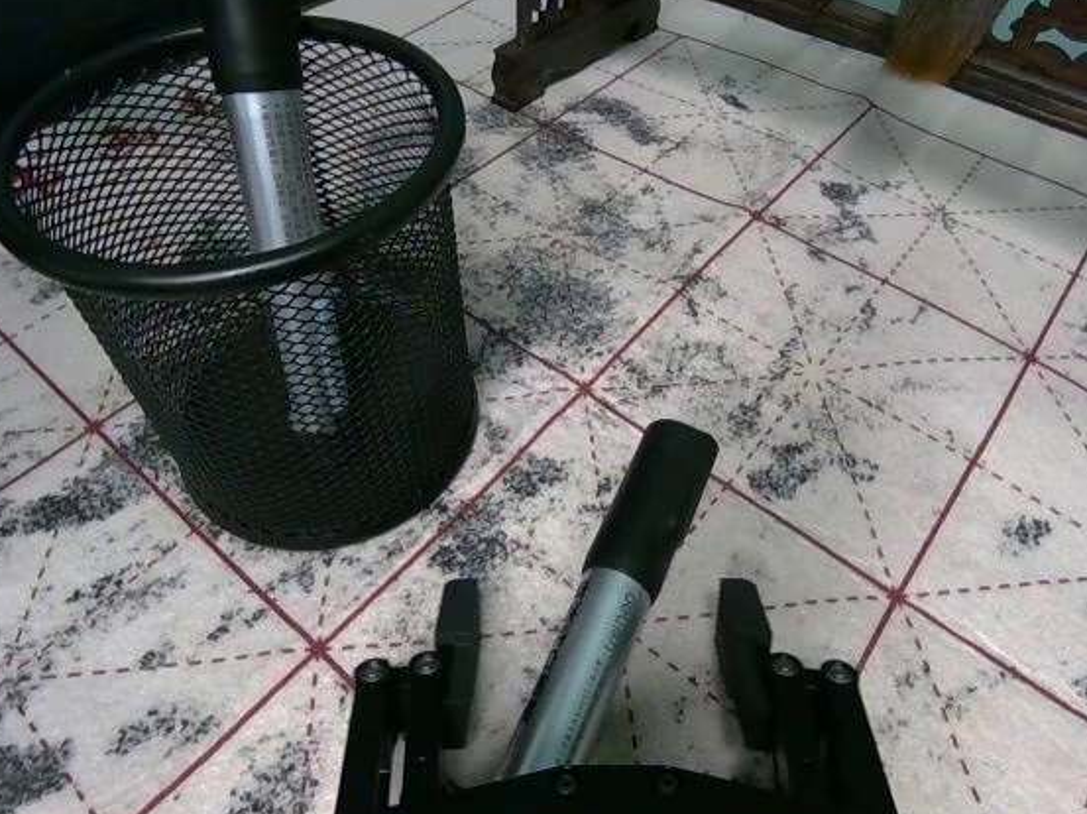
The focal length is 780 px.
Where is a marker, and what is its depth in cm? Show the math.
Location: (649, 520)
Edge pixels: (576, 593), (641, 621)
Size in the image = sqrt((641 - 576)^2 + (621 - 593)^2) = 71 px
Actual size ≈ 1.6 cm
Depth = focal length * actual size / size in the image = 780 * 1.6 / 71 = 17.6 cm
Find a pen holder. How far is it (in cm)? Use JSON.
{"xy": [107, 185], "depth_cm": 17.6}
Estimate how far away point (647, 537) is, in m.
0.182
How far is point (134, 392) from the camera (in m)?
0.158
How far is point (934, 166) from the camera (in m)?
0.304
